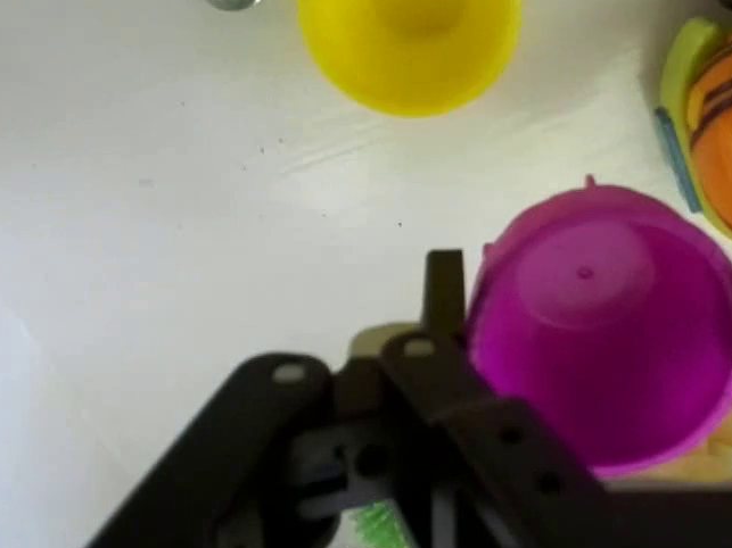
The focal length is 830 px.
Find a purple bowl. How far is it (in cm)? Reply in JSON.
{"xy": [609, 342], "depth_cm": 20.1}
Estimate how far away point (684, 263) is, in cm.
19.0
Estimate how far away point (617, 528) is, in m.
0.078
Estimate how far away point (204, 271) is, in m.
0.303
